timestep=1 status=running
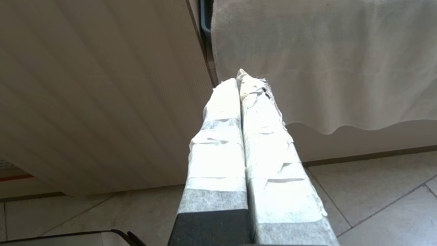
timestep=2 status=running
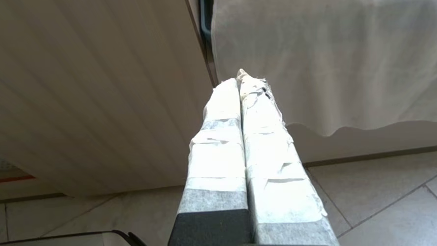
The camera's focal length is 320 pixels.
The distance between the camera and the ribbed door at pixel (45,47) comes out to 13.0 in.
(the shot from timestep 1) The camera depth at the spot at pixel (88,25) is 12.0 in.
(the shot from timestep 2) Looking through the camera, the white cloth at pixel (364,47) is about 15.0 in away.
